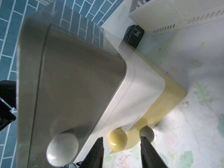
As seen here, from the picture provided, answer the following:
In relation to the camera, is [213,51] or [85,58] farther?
[213,51]

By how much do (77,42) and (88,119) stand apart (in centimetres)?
7.3

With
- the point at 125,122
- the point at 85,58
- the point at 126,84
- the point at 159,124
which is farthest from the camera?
the point at 159,124

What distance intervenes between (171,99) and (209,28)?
0.133m

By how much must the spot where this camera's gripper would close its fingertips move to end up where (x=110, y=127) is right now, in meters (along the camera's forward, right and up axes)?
(0.036, -0.009, -0.003)

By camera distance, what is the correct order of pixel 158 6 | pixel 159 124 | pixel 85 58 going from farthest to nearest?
1. pixel 159 124
2. pixel 158 6
3. pixel 85 58

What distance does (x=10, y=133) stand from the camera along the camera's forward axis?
0.509 m

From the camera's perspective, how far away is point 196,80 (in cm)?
15.3

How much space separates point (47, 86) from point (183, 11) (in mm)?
215

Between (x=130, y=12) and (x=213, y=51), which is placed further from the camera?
(x=130, y=12)

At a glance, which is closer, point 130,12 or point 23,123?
point 23,123

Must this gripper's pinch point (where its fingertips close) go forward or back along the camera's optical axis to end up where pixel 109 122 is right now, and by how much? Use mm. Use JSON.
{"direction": "forward", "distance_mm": 27}

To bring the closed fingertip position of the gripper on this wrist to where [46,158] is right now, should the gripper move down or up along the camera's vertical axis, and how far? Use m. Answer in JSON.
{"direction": "down", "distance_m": 0.032}

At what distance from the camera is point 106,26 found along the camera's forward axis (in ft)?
1.838

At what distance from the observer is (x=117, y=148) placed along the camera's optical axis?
0.127 metres

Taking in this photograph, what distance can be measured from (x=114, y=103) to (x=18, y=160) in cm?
11.8

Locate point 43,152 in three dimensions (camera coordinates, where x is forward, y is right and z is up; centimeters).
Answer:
(11.1, -7.6, -7.2)

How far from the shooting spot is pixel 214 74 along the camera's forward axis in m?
0.135

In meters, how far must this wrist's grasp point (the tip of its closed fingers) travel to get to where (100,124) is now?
0.033

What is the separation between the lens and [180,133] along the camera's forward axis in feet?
0.513

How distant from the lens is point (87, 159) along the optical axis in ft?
0.218

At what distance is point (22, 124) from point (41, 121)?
13 mm

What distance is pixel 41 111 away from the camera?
78 mm

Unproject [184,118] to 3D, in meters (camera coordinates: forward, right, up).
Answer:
(0.156, 0.129, -0.057)

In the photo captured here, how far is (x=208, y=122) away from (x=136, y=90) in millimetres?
134

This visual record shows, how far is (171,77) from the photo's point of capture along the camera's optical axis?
189 mm

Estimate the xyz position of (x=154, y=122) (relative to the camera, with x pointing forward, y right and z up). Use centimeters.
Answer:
(18.0, 8.4, -7.2)
